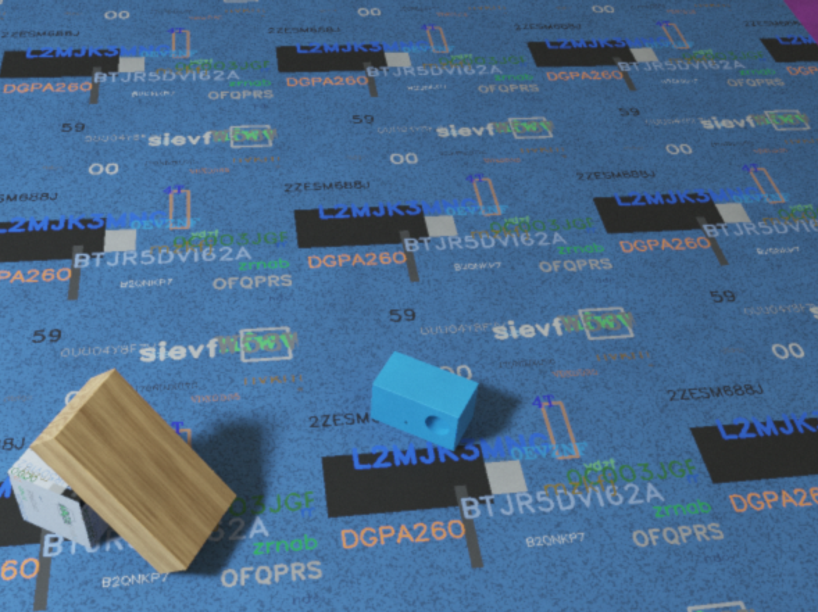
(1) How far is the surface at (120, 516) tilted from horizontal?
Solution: 90 deg
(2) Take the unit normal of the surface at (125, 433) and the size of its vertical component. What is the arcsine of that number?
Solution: 44 deg
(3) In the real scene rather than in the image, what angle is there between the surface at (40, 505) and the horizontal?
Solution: 90 deg
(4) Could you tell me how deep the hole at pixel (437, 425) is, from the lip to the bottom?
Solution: 0.7 cm
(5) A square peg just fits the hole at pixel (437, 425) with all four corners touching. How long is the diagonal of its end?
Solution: 2.1 cm
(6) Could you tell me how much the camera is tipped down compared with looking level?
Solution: 44 deg
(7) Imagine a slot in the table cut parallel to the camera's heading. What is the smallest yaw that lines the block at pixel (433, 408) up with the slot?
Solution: 69 deg
